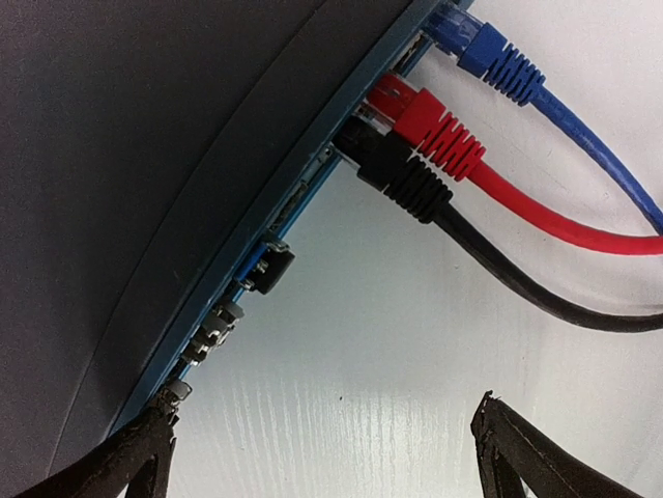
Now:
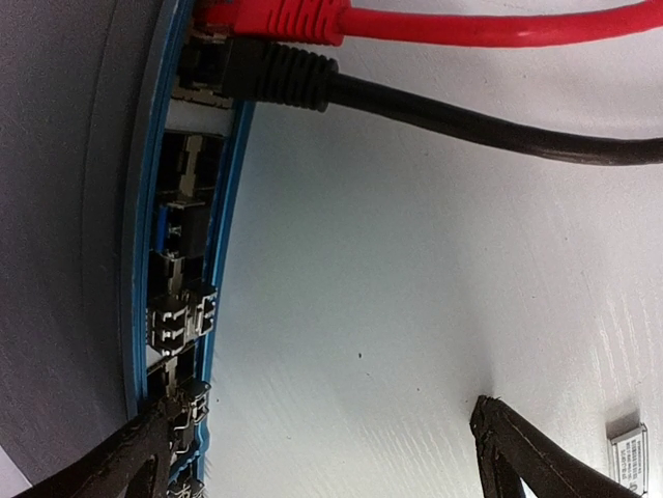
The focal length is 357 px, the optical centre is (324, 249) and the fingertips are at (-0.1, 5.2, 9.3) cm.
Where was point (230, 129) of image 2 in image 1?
[311, 177]
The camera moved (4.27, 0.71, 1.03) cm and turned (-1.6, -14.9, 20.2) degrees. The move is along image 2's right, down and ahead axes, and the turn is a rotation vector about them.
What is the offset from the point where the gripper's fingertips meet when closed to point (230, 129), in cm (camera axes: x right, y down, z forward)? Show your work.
In image 1: (311, 177)
Lens distortion: small
With the camera's turn undone = (311, 177) rotated by (1.6, 14.9, -20.2) degrees = (377, 158)
Shift in x = 377 - 230 = 147 px
Pixels from centre = 377 - 324 = 53 px
Depth = (focal length · move right - pixels from centre · move ahead) / shift = (357 · 4.27 - 53 · 1.03) / 147 = (1524.39 - 54.59) / 147 = 1469.8 / 147 = 10.0 cm
Right of the camera ≈ -2.8 cm
Down from the camera ≈ -3.6 cm
From the fingertips = (right, down, depth) - fingertips = (-2.8, -3.6, 10.0) - (-0.1, 5.2, 9.3) = (-2.7, -8.8, 0.7) cm
Between the fingers? no
